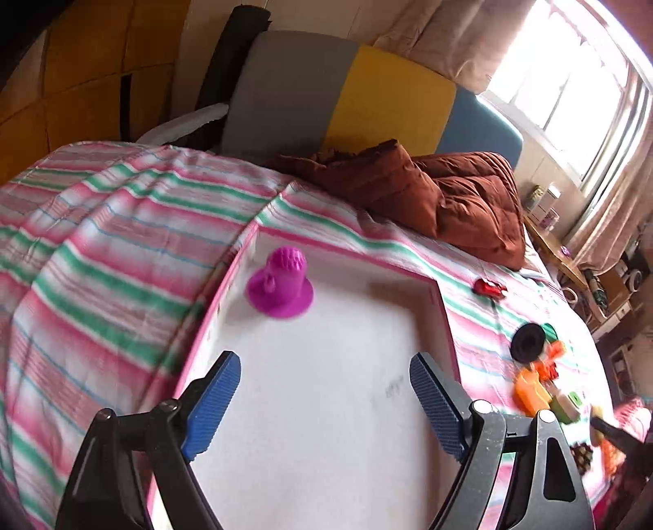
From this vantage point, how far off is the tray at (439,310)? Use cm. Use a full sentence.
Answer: In this image, the depth of the tray at (439,310) is roughly 22.1 centimeters.
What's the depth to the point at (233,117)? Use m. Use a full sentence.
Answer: The distance from the camera to the point at (233,117) is 0.715 meters.
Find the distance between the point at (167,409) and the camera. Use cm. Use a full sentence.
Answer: The point at (167,409) lies at roughly 6.4 centimeters from the camera.
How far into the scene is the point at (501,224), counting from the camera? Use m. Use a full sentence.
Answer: Seen from the camera, the point at (501,224) lies at a depth of 0.412 meters.
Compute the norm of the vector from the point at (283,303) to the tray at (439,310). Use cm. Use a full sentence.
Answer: As the crow flies, the point at (283,303) to the tray at (439,310) is 14.4 centimeters.
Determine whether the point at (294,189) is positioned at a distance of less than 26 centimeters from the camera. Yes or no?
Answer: No.
